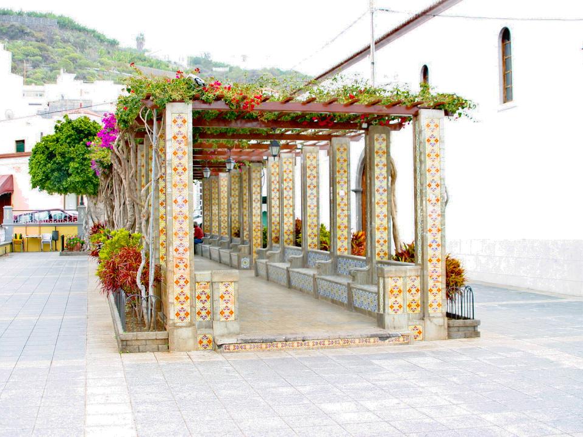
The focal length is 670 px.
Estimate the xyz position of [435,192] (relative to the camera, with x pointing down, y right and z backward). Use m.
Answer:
(-0.35, 1.90, -8.79)

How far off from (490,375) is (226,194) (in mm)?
16250

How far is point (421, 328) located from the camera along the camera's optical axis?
28.7 feet

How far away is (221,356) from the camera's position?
773 cm

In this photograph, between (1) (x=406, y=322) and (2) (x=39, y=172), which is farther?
(2) (x=39, y=172)

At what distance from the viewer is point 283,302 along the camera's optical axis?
11.8 meters

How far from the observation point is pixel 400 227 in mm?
19343

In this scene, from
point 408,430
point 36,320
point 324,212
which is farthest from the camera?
point 324,212

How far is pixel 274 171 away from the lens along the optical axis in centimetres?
1680

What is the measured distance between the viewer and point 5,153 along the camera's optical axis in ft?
135

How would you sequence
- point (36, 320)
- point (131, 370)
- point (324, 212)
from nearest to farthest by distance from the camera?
point (131, 370)
point (36, 320)
point (324, 212)

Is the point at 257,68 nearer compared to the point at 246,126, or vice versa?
the point at 246,126

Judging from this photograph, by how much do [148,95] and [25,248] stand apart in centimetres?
2430

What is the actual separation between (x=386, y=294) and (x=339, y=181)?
4307 mm

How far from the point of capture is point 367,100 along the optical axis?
29.0 feet

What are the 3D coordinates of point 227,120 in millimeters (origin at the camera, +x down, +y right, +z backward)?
(-1378, -894, -9332)

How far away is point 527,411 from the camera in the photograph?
5517 mm

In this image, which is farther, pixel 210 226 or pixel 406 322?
pixel 210 226

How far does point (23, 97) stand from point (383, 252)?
4539cm

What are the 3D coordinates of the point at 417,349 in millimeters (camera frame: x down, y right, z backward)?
(1609, 1546, -8171)

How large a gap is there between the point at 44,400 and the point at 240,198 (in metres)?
13.6

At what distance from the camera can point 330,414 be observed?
5.44m

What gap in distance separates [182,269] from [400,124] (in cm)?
429
